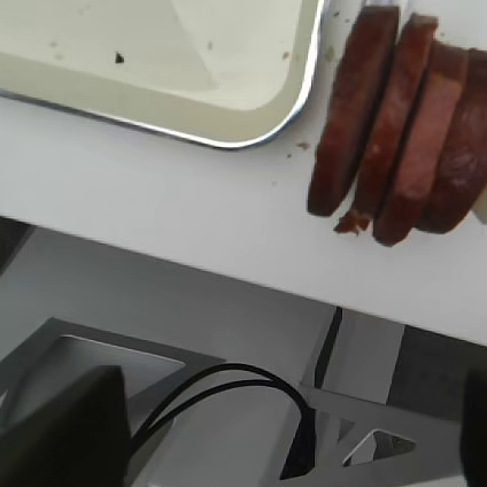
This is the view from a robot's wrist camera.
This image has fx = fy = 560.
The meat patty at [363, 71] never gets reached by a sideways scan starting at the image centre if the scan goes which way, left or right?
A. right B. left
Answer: B
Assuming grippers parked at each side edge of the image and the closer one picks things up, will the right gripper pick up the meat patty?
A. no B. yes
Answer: B
